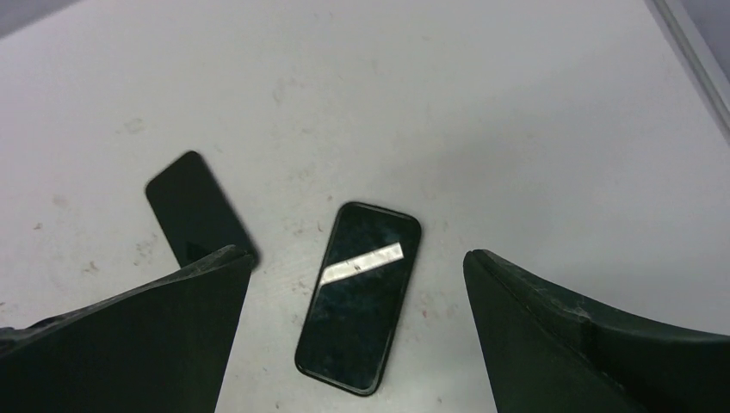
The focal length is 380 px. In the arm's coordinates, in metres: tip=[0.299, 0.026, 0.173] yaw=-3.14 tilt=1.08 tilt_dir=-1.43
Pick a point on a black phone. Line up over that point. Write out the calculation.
Black phone: pixel (360, 297)
Spot straight below the gripper: (405, 264)
Gap right in the image: about -0.038 m
Gap up in the image: about -0.026 m
Image right, in the arm's axes = (cos(yaw), sin(yaw)) = (cos(-3.14), sin(-3.14)) = (-1.000, -0.002)
Image up, in the arm's axes = (-sin(yaw), cos(yaw)) = (0.002, -1.000)
Move = gap right * image right + gap up * image up = -0.038 * (-1.000, -0.002) + (-0.026) * (0.002, -1.000) = (0.038, 0.026) m
Goal = tip + move = (0.299, 0.026) + (0.038, 0.026) = (0.337, 0.052) m
Distance to move = sqrt(0.038^2 + 0.026^2) = 0.046 m
Already lined up (within 0.02 m)? 0.046 >= 0.02, so no
